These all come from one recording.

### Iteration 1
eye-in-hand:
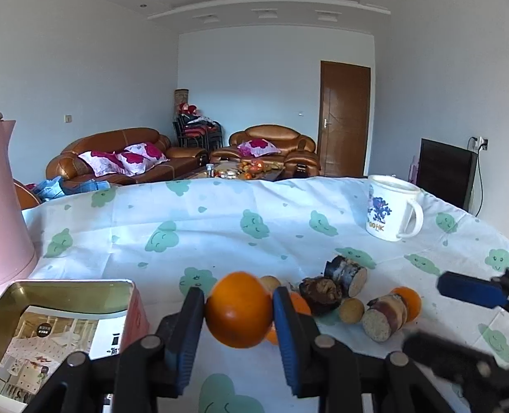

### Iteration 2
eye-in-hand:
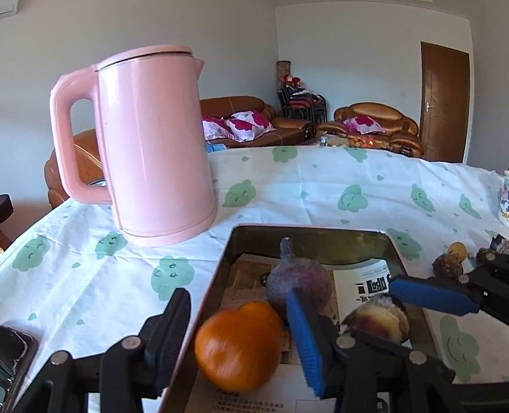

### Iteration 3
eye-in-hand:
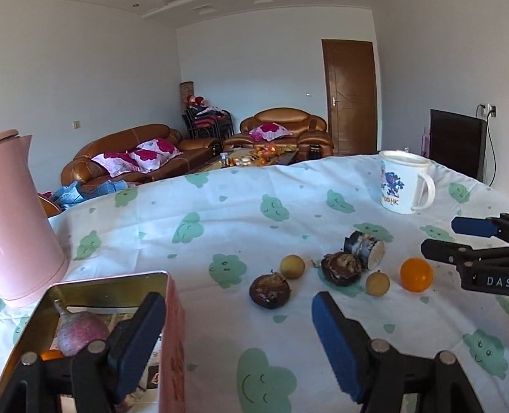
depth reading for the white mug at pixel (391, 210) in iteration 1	15 inches.
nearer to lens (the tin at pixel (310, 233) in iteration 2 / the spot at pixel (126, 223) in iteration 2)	The tin at pixel (310, 233) in iteration 2.
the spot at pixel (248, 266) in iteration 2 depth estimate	9 inches.
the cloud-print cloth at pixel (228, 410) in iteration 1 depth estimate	5 inches.
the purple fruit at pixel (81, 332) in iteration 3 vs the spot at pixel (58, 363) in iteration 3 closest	The spot at pixel (58, 363) in iteration 3.
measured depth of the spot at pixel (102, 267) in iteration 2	9 inches.
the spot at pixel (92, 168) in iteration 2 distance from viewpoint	40 inches.
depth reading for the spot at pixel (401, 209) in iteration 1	14 inches.
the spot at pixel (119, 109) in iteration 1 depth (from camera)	114 inches.
